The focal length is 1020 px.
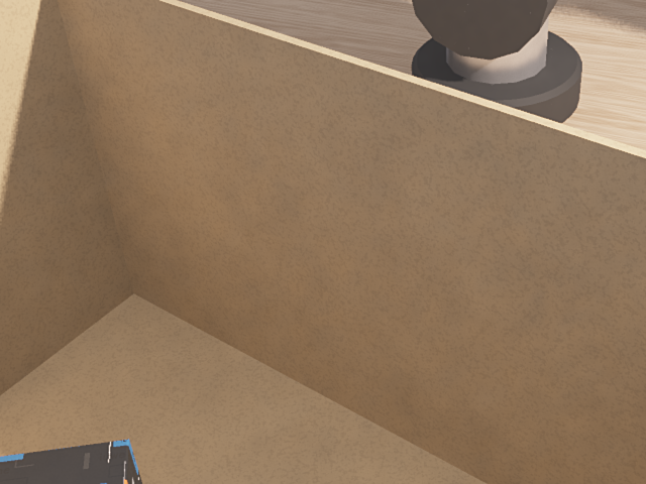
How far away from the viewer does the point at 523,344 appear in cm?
43.1

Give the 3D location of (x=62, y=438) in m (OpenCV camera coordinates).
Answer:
(-0.140, 0.105, 0.551)

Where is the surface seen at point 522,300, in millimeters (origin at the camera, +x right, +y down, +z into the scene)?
(82, 24, 416)

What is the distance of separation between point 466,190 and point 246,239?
15.5cm

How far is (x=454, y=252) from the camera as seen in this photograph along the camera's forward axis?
427 mm

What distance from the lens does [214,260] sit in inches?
21.84

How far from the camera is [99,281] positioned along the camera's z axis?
2.001 ft

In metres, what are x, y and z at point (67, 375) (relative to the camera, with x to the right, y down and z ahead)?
(-0.146, 0.076, 0.587)

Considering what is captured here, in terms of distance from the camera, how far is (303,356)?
1.805 feet

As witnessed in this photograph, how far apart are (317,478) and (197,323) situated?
13.6 cm

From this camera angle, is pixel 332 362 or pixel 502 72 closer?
pixel 332 362

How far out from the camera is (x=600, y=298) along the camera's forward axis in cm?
38.8

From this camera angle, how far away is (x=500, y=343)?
1.444ft

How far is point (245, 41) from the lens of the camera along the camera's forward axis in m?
0.439

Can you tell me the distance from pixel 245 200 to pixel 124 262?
147 millimetres

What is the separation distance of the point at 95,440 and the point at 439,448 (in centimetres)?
18.4

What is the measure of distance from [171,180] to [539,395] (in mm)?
223

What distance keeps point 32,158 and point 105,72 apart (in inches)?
2.42

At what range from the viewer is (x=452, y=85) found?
0.743 meters
